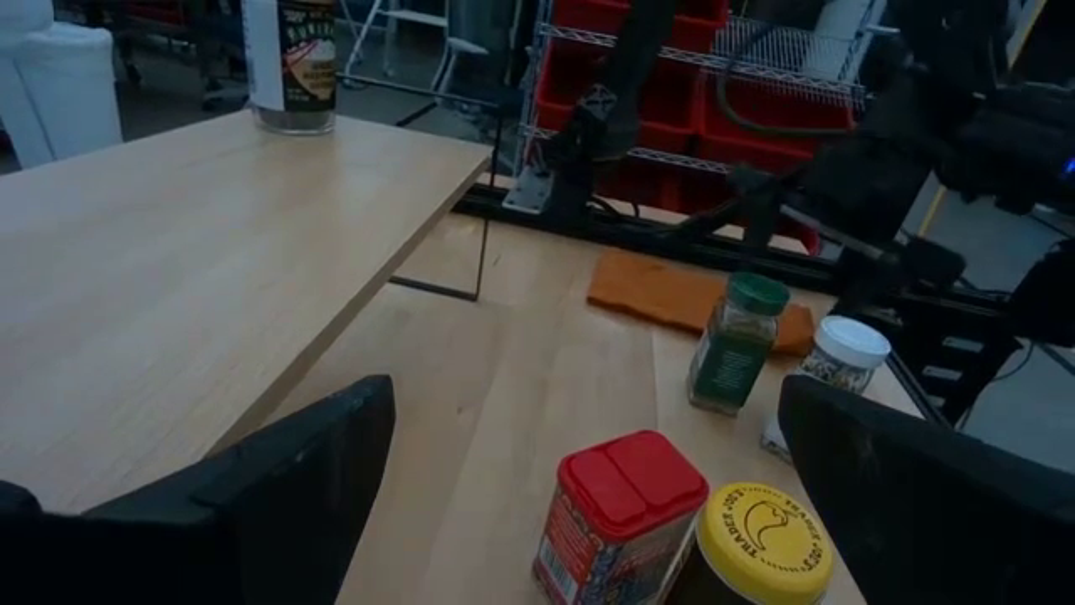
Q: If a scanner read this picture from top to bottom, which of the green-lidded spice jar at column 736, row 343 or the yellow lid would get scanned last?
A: the yellow lid
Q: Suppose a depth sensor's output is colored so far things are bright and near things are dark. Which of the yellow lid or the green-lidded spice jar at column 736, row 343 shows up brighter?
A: the green-lidded spice jar
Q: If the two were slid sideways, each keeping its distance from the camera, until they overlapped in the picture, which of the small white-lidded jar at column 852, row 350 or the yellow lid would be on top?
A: the yellow lid
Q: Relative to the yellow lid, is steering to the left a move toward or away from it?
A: away from
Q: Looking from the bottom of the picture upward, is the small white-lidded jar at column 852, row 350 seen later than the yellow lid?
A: yes
